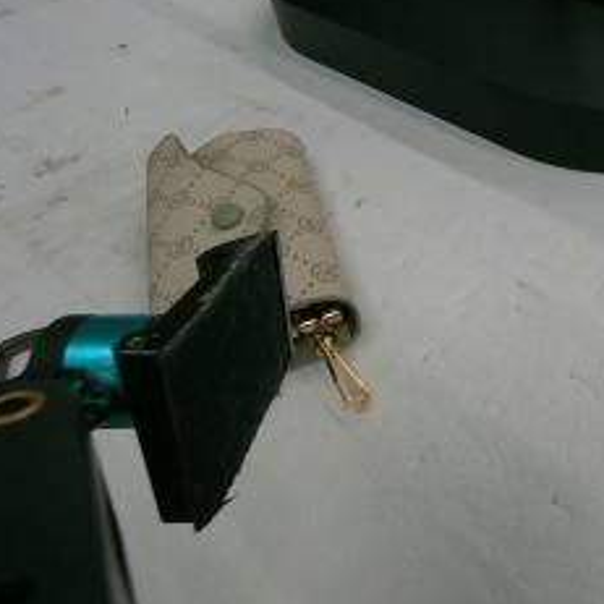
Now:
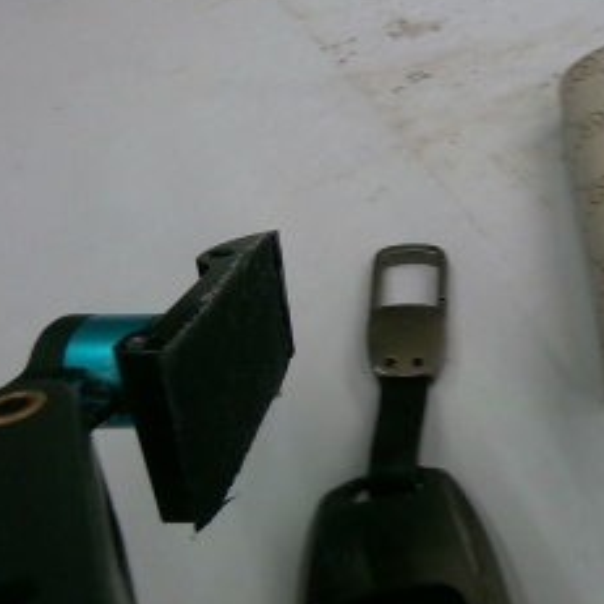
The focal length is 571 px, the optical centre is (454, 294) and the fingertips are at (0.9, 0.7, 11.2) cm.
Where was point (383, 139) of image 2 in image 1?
[20, 259]
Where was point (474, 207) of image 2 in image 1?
[92, 288]
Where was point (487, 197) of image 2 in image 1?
[104, 277]
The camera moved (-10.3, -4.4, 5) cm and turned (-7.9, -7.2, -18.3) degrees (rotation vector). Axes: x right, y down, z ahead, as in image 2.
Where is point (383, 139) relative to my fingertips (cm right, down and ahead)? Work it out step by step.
Same point in image 1: (20, 259)
Lens distortion: small
With the camera's turn undone = (20, 259) rotated by (7.9, 7.2, 18.3) degrees = (154, 68)
Shift in x = 154 - 383 = -229 px
Pixels from centre = 154 - 454 = -300 px
Depth = (focal length * move right - pixels from centre * move ahead) / shift = (571 * (-10.3) - (-300) * 5) / (-229) = (-5881.3 - (-1500)) / (-229) = -4381.3 / (-229) = 19.1 cm
Right of the camera = (x - centre x) * depth / focal length = (383 - 454) * 19.1 / 571 = -2.4 cm
Down from the camera = (y - centre y) * depth / focal length = (139 - 294) * 19.1 / 571 = -5.2 cm
From the fingertips = (right, down, depth) - fingertips = (-2.4, -5.2, 19.1) - (0.9, 0.7, 11.2) = (-3.3, -5.9, 7.9) cm
Between the fingers? no
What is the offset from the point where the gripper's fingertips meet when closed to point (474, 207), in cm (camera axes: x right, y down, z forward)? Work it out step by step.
Same point in image 1: (92, 288)
Lens distortion: small
With the camera's turn undone = (92, 288) rotated by (7.9, 7.2, 18.3) degrees = (209, 115)
Shift in x = 209 - 474 = -265 px
Pixels from centre = 209 - 454 = -245 px
Depth = (focal length * move right - pixels from centre * move ahead) / shift = (571 * (-10.3) - (-245) * 5) / (-265) = (-5881.3 - (-1225)) / (-265) = -4656.3 / (-265) = 17.6 cm
Right of the camera = (x - centre x) * depth / focal length = (474 - 454) * 17.6 / 571 = 0.6 cm
Down from the camera = (y - centre y) * depth / focal length = (207 - 294) * 17.6 / 571 = -2.7 cm
From the fingertips = (right, down, depth) - fingertips = (0.6, -2.7, 17.6) - (0.9, 0.7, 11.2) = (-0.3, -3.4, 6.4) cm
Between the fingers? no
